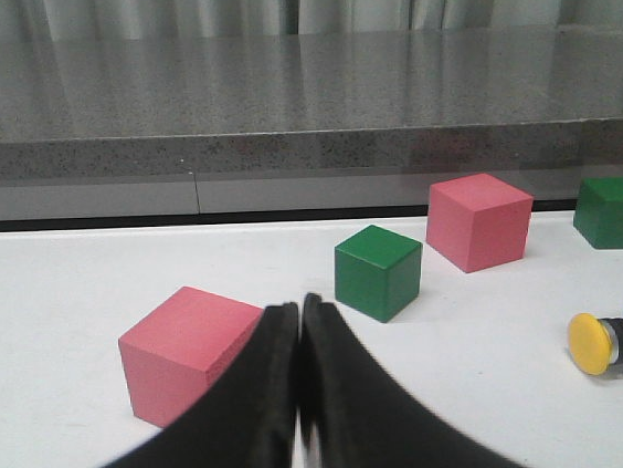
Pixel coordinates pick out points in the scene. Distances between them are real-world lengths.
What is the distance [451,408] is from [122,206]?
37.9 cm

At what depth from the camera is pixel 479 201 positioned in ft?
1.50

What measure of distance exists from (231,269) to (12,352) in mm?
179

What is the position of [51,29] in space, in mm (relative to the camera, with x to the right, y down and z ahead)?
(-518, -407, 1062)

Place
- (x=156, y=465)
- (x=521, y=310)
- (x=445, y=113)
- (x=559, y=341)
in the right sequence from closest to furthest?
(x=156, y=465), (x=559, y=341), (x=521, y=310), (x=445, y=113)

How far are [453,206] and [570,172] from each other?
0.15 metres

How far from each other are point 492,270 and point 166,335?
11.43 inches

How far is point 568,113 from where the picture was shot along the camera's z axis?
54.5 centimetres

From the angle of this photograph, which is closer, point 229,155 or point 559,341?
point 559,341

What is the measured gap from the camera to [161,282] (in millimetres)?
469

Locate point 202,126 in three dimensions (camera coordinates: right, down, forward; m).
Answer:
(-0.109, -0.108, 0.538)

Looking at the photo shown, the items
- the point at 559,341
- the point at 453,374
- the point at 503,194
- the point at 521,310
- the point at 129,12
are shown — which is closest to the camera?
the point at 453,374

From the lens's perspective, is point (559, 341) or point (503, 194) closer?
point (559, 341)

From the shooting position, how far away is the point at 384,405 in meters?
0.08

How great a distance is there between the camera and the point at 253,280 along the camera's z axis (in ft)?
1.54

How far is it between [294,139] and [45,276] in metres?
0.26

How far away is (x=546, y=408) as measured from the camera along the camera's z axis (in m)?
0.34

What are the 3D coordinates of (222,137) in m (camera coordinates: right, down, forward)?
(-0.085, -0.092, 0.513)

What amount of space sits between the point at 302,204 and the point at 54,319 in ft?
0.84

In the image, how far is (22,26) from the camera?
1.10 metres

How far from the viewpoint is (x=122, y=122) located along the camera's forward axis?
55.6cm

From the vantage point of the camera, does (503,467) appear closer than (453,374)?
Yes

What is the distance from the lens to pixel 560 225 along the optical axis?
0.54m
